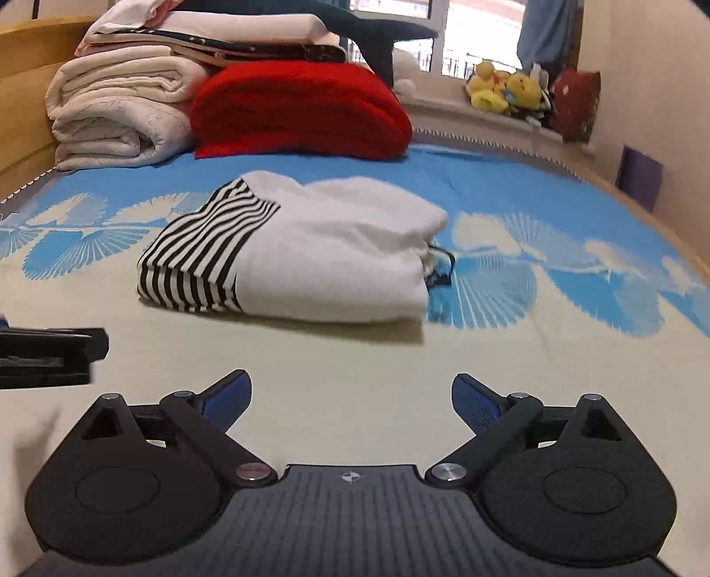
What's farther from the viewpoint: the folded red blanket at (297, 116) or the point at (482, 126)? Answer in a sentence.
I think the point at (482, 126).
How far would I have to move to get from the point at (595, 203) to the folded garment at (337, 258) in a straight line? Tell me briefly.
About 38.4in apart.
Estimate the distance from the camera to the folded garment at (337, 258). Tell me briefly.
12.1in.
